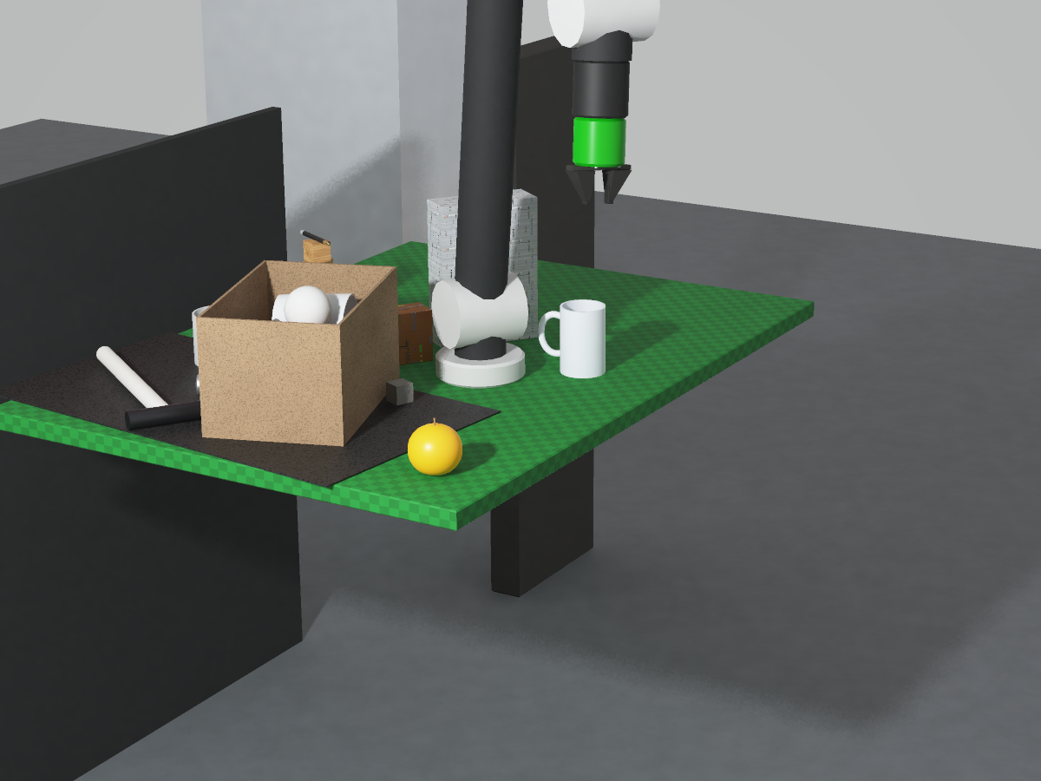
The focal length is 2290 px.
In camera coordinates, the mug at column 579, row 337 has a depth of 11 feet.
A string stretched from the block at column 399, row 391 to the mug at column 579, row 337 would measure 1 foot.
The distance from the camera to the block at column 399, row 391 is 11 feet.
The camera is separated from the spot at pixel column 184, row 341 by 12 feet.
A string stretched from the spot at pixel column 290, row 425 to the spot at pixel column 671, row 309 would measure 3 feet.
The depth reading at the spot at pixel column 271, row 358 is 10 feet.
